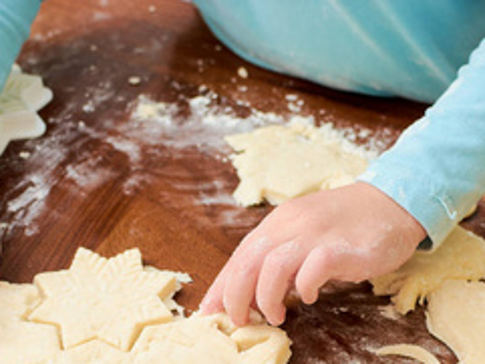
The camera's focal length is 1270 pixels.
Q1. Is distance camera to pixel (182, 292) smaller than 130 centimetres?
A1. Yes.

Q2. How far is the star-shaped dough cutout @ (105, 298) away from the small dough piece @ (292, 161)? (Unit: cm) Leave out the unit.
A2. 17.4

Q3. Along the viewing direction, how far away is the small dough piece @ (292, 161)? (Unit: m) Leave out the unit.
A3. 0.823

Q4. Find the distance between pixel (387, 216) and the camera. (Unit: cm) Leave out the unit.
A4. 72.1

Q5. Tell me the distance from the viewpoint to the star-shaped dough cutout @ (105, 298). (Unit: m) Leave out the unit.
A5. 0.724

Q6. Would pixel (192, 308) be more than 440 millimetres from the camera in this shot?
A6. Yes.

